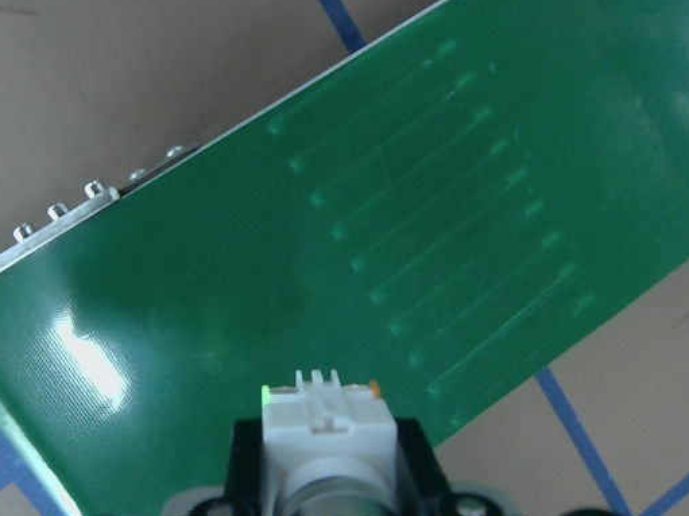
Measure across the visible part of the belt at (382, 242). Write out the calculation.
Physical size ≈ 14.9 cm
Endpoints: (295, 93), (480, 411)
Size in pixels = √((480 − 295)² + (411 − 93)²) = 368 px
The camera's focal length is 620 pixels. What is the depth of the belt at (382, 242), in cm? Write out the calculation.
Depth = focal length × physical size ÷ size in pixels = 620 × 14.9 ÷ 368 = 25.1 cm
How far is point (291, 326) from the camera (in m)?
0.239
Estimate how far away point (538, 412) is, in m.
0.342
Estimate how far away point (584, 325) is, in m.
0.265
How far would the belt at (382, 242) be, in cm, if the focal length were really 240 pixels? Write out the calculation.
Depth = focal length × physical size ÷ size in pixels = 240 × 14.9 ÷ 368 = 9.7 cm
